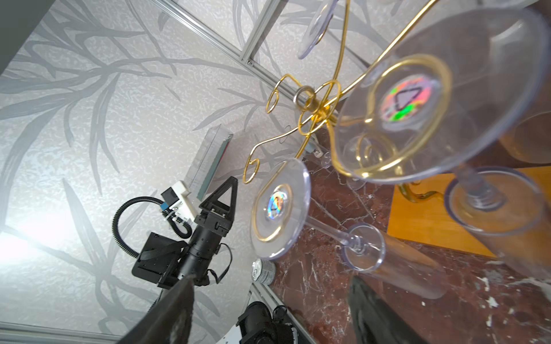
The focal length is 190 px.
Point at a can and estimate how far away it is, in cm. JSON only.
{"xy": [263, 275], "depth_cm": 67.2}
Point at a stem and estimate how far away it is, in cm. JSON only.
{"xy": [349, 240], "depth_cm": 17.7}
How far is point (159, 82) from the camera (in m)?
0.687
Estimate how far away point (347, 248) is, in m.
0.194
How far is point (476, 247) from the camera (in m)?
0.277
